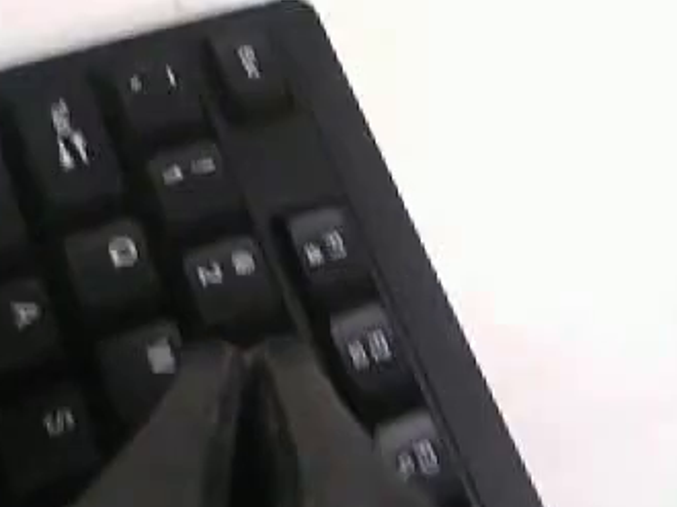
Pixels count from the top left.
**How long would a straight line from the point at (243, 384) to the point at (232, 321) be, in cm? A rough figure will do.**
7

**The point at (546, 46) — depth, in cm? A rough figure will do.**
24

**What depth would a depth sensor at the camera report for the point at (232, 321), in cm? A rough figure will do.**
17

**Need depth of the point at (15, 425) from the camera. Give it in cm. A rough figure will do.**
16

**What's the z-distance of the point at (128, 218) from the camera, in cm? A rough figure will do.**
18

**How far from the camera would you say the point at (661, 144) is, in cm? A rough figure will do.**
24

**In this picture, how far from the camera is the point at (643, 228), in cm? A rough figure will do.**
23

